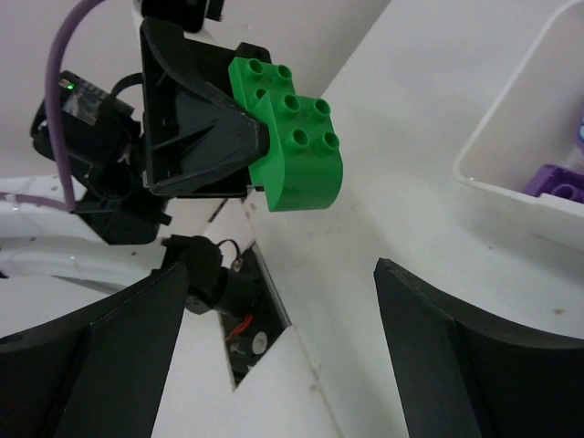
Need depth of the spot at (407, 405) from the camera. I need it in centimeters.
10.9 centimeters
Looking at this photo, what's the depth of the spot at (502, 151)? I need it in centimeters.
25.7 centimeters
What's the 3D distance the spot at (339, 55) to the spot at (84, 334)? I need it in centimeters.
74.0 centimeters
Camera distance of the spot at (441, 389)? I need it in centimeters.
8.4 centimeters
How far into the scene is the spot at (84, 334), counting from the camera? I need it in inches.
3.1 inches
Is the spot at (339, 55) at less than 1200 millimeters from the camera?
yes
